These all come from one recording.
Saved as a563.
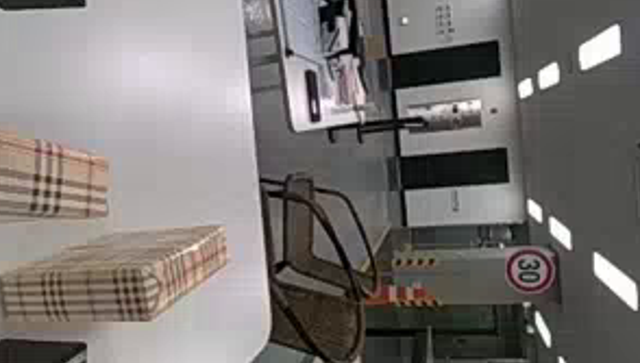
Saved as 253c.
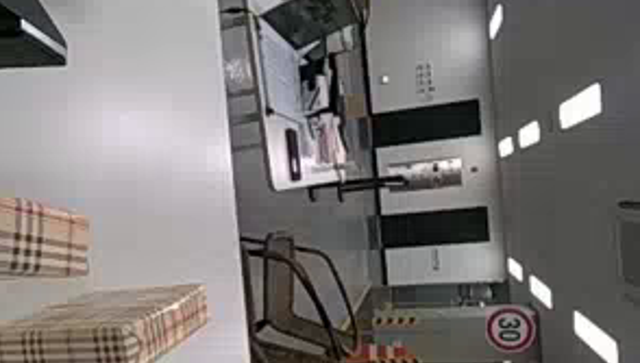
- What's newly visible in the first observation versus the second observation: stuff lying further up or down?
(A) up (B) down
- B
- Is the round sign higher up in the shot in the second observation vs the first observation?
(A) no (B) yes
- A
